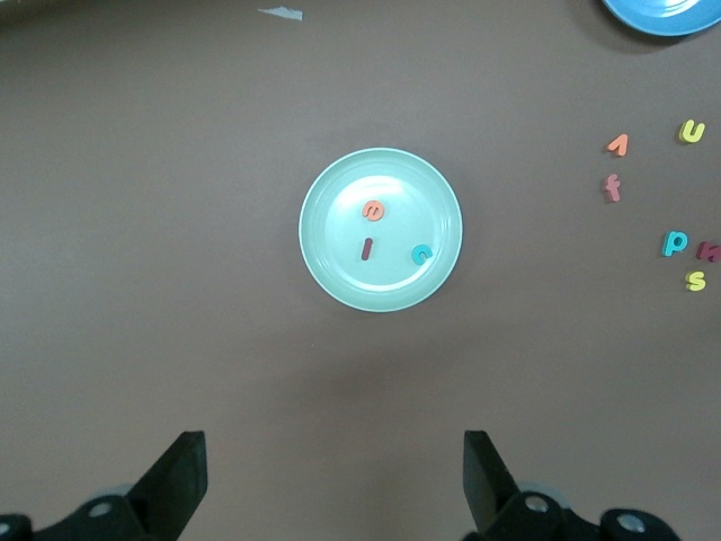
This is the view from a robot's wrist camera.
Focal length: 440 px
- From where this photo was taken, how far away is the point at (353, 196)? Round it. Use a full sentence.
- The depth of the point at (353, 196) is 54 centimetres.
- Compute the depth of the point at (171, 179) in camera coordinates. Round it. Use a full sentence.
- The distance between the lens and the point at (171, 179) is 55 centimetres.
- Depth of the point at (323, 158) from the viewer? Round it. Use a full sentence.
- The point at (323, 158) appears at a camera distance of 54 centimetres.
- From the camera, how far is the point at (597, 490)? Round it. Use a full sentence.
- The distance between the lens and the point at (597, 490) is 60 centimetres.
